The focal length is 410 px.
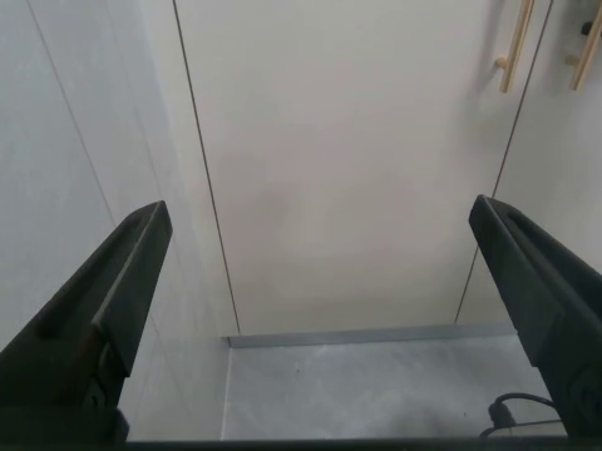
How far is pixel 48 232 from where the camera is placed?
0.749 feet

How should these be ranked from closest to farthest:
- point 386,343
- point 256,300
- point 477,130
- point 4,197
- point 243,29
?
point 4,197 < point 243,29 < point 477,130 < point 256,300 < point 386,343

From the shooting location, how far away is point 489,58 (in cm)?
46.9

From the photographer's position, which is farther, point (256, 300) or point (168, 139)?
point (256, 300)

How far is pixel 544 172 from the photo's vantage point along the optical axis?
580 mm

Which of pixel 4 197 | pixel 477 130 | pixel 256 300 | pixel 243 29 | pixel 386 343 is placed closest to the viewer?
pixel 4 197

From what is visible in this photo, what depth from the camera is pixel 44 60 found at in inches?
9.08

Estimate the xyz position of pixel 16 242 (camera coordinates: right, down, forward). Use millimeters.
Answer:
(-144, 9, 202)

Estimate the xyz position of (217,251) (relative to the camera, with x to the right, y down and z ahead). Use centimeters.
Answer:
(-12.8, 4.0, 62.1)

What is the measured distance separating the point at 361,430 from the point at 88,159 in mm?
663

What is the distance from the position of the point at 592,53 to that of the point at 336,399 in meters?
0.660

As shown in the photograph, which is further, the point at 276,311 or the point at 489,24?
the point at 276,311

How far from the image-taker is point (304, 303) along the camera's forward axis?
0.713 meters

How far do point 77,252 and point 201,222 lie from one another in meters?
0.325

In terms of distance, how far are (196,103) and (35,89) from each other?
263 mm

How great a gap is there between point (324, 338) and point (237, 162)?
47.0 cm

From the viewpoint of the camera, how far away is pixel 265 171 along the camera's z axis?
54.1 centimetres

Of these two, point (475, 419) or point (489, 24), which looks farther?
point (475, 419)

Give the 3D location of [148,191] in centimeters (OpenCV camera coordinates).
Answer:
(-14.6, -3.3, 38.8)

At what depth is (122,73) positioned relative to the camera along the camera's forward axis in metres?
0.336

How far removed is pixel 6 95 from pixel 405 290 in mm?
630

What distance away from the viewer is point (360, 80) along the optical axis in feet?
1.555

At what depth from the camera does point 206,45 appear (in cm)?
43.2
